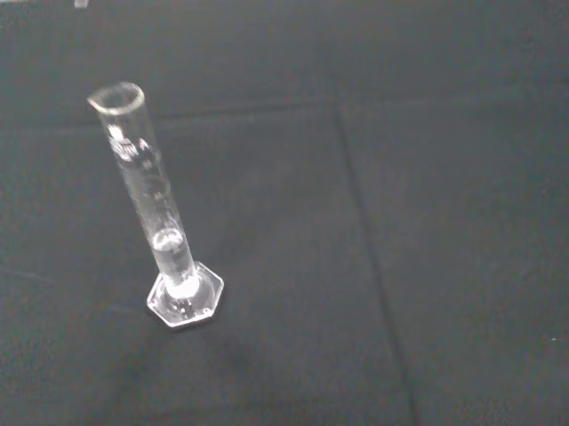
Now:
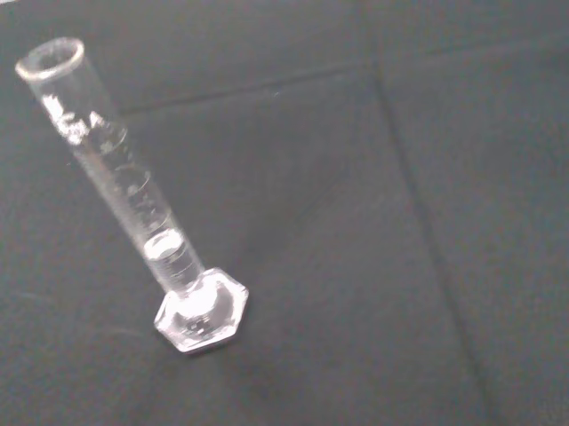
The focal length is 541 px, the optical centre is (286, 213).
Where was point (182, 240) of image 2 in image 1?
[183, 237]
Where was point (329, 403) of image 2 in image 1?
[286, 372]
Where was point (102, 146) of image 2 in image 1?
[144, 164]
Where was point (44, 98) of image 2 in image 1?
[109, 126]
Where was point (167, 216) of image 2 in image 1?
[175, 219]
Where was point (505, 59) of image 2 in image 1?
[442, 112]
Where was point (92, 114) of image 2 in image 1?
[141, 140]
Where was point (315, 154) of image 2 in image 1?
[284, 174]
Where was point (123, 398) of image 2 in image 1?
[118, 360]
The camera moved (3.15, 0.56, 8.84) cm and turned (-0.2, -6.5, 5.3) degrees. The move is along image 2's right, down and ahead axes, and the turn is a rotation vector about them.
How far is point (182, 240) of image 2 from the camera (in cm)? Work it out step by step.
Match in image 1: (183, 237)
Lens distortion: small
Without the rotation = (183, 237) rotated by (0.2, 6.5, -5.3) degrees = (248, 241)
Parallax in x = 248 − 182 = 66 px
Pixels from centre = 248 − 286 = -38 px
Depth = (focal length × move right − pixels from centre × move ahead) / parallax = (541 × 3.15 − (-38) × 8.84) / 66 = (1704.15 − (-335.92)) / 66 = 2040.07 / 66 = 30.9 cm
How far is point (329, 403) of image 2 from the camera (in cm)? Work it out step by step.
Match in image 1: (286, 372)
Lens distortion: small
Without the rotation = (286, 372) rotated by (0.2, 6.5, -5.3) degrees = (362, 368)
Parallax in y = 368 − 403 = -35 px
Pixels from centre = 368 − 213 = 155 px
Depth = (focal length × move down − pixels from centre × move ahead) / parallax = (541 × 0.56 − 155 × 8.84) / (-35) = (302.96 − 1370.2) / (-35) = -1067.24 / (-35) = 30.5 cm
